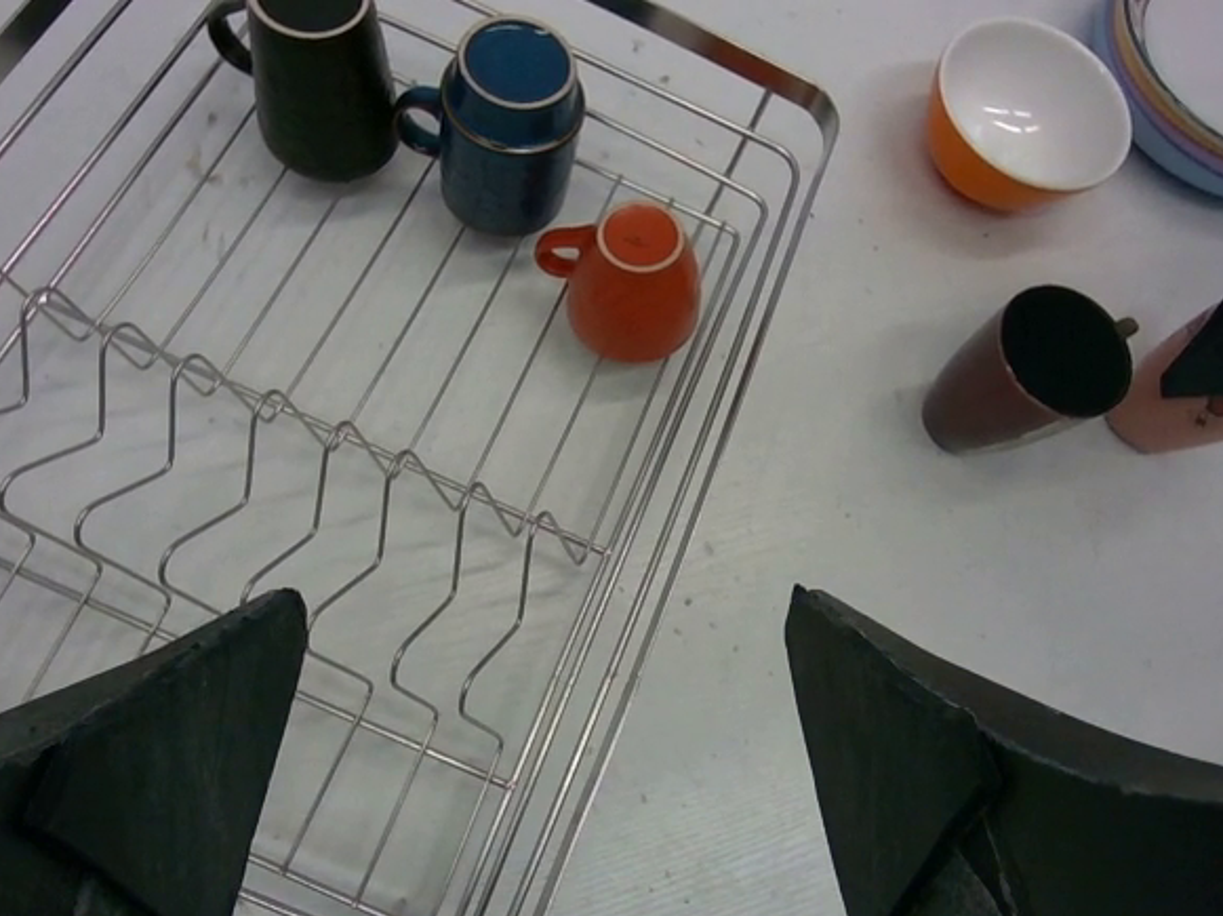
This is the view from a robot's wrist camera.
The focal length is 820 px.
Grasp planning: width of the blue mug at pixel (508, 104) (millimetres)? Format: JSON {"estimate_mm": 85}
From where this photo was taken, how far away is the blue mug at pixel (508, 104) (millimetres)? Format: JSON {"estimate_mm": 333}
distance camera the black mug at pixel (321, 72)
Report lengths in millimetres. Format: JSON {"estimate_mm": 340}
